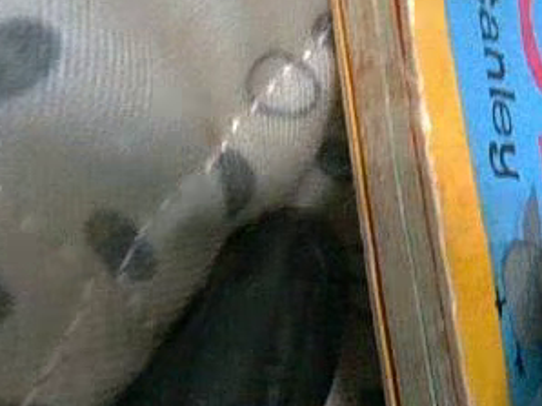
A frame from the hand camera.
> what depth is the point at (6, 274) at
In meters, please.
0.071 meters
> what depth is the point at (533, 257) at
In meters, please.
0.093 meters
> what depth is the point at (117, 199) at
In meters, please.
0.078 meters
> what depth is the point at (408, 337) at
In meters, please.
0.082 meters
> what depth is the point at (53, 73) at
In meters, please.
0.074 meters
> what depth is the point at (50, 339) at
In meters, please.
0.072 meters
